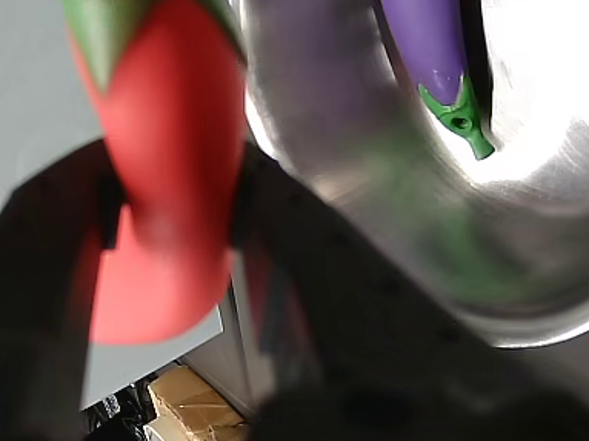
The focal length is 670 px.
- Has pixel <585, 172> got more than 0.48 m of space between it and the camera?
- No.
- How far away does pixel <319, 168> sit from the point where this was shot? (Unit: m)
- 0.318 m.
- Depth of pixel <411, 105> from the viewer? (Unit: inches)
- 13.3 in.
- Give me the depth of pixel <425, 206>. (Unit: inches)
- 12.8 in.
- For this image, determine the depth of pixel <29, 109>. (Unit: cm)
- 43.6 cm.
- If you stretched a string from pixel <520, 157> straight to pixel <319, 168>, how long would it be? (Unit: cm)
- 10.1 cm.
